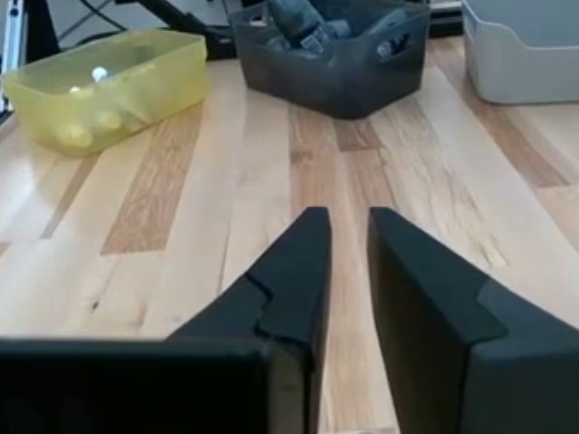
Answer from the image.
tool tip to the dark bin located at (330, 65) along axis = 406 millimetres.
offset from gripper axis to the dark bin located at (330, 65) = Right by 20 millimetres and down by 64 millimetres.
